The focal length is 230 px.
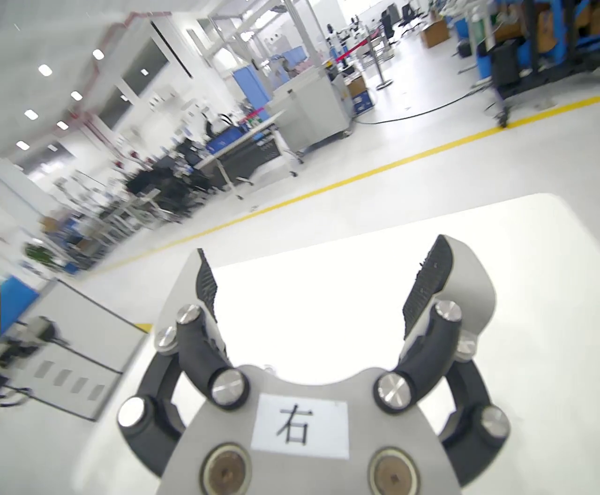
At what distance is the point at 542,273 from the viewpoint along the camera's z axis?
0.27m

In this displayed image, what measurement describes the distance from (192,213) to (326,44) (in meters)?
3.76

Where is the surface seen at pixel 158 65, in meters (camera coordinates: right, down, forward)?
(-3.412, -3.920, 4.915)

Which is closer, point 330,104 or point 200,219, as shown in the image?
point 330,104

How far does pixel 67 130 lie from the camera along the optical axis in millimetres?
4947

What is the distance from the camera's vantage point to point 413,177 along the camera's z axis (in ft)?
5.59

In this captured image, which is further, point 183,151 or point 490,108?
point 183,151

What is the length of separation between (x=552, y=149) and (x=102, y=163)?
8.02m

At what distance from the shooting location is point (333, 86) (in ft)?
9.41

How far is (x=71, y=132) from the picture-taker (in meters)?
5.02

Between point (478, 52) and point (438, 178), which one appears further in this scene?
point (478, 52)

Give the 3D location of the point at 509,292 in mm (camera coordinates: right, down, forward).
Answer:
(259, 74, 274)

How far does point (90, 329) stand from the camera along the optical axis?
56.27 inches

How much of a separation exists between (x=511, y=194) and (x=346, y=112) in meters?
2.53

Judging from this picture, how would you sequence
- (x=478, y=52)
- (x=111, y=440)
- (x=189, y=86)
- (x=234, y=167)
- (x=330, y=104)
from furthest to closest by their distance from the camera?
(x=189, y=86) > (x=234, y=167) > (x=330, y=104) > (x=478, y=52) > (x=111, y=440)

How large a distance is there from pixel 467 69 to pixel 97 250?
7.50m

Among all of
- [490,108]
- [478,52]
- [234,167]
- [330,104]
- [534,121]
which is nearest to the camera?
[534,121]

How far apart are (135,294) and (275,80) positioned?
3.62 m

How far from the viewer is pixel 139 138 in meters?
5.83

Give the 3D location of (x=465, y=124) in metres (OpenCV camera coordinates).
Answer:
(1.327, -0.908, 1.819)

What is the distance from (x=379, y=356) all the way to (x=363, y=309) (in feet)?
0.26

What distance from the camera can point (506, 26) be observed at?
1794 mm

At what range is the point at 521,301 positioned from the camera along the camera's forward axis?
0.26 m
